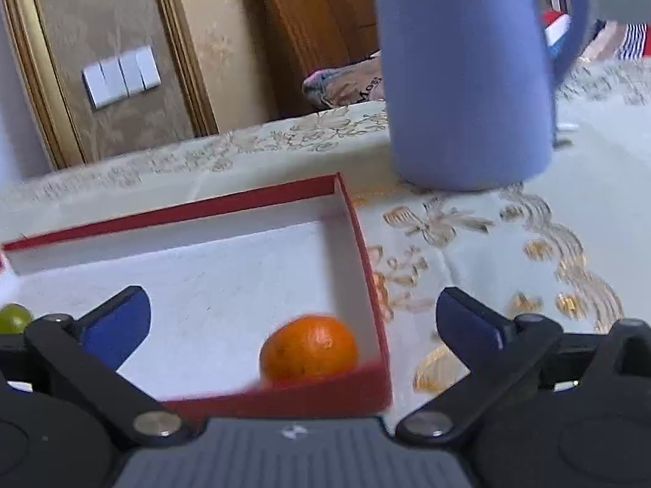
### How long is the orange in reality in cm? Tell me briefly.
Taking its longest dimension, the orange measures about 4.2 cm.

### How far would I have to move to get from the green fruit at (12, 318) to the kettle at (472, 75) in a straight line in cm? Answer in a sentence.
Between the green fruit at (12, 318) and the kettle at (472, 75), the distance is 37.4 cm.

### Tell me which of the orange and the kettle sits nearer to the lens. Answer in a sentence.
Between the orange and the kettle, the one that comes first in depth is the orange.

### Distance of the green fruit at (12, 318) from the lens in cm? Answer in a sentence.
The picture puts the green fruit at (12, 318) at a depth of 26.3 cm.

